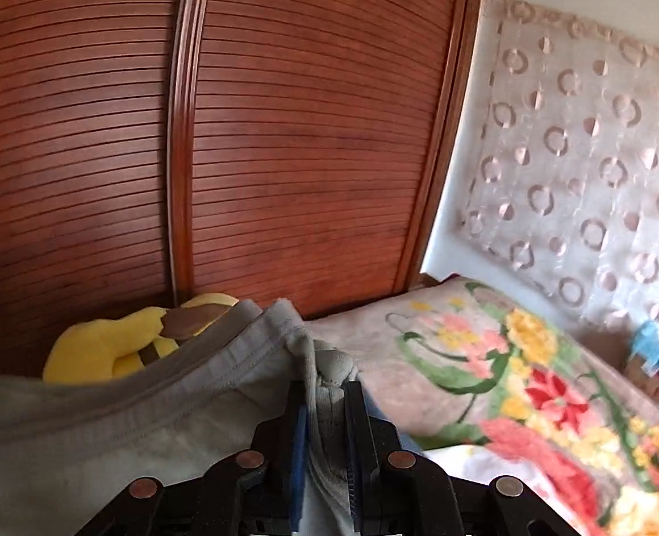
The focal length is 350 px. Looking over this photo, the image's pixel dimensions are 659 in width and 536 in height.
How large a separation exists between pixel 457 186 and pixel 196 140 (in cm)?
176.8

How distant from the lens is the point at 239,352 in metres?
0.15

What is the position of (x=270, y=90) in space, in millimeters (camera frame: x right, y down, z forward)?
(-113, -351, 637)

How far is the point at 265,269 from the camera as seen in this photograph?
838mm

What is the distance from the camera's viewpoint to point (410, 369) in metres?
0.72

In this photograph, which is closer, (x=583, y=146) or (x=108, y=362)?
(x=108, y=362)

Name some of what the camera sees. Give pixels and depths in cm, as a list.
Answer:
- floral blanket (555,416): 68.0 cm
- pants (100,444): 13.6 cm

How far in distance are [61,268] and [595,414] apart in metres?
1.28

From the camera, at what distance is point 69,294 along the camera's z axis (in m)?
0.56

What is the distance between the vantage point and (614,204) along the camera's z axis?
129.4cm

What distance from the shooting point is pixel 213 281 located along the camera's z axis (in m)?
0.76

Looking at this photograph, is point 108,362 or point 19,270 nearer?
point 108,362

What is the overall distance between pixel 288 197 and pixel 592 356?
3.459 ft

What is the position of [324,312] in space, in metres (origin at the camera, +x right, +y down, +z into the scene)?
(-0.016, 0.130, 1.055)

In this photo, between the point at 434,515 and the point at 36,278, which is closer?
the point at 434,515

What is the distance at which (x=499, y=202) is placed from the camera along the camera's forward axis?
1.83m

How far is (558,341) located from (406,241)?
23.67 inches

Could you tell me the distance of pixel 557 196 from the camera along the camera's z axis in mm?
1537
